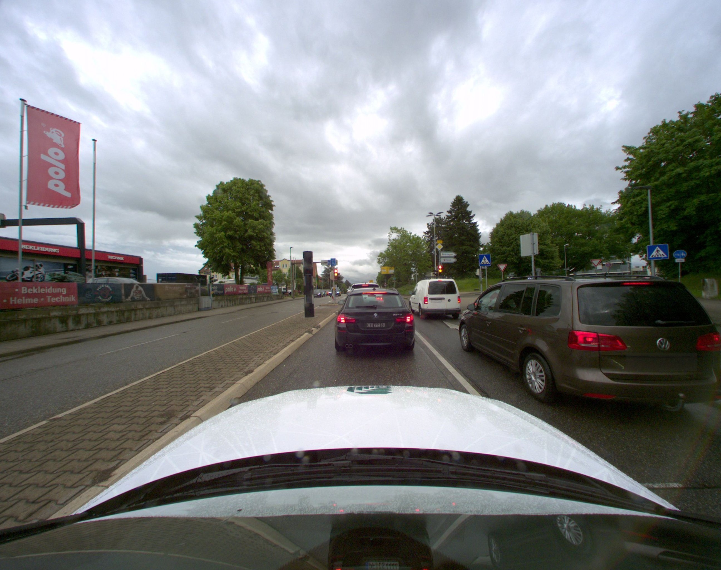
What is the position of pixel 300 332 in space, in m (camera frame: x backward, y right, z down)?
(-8.22, -1.97, 1.47)

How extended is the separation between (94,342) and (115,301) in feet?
18.2

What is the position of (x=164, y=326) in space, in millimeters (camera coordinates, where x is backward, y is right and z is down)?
(-13213, -9847, 2055)

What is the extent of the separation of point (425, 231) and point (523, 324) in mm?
77518

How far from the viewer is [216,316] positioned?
690 inches

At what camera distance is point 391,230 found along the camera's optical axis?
5560cm

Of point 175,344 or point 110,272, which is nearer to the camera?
point 175,344

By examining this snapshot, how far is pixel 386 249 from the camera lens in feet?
183

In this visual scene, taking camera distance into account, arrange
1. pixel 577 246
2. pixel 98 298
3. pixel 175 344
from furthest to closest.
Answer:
pixel 577 246 > pixel 98 298 > pixel 175 344

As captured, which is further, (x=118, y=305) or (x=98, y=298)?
(x=118, y=305)

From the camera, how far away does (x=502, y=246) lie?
5844cm

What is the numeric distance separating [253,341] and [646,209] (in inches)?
1152

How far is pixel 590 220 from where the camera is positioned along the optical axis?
60258mm

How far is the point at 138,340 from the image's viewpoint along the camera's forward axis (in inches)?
355

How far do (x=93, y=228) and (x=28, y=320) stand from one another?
535 centimetres

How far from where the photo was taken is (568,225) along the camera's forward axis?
210 ft

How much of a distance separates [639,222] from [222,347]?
30.6 meters

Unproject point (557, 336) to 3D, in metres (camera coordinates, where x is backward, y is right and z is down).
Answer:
(-3.19, 2.27, 0.62)

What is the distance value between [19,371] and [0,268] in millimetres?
27652

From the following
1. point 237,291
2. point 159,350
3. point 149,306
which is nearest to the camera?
point 159,350

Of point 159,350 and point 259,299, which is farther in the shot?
point 259,299

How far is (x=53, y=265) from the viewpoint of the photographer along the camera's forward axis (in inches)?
1004

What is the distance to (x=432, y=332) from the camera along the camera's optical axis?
8.49 metres
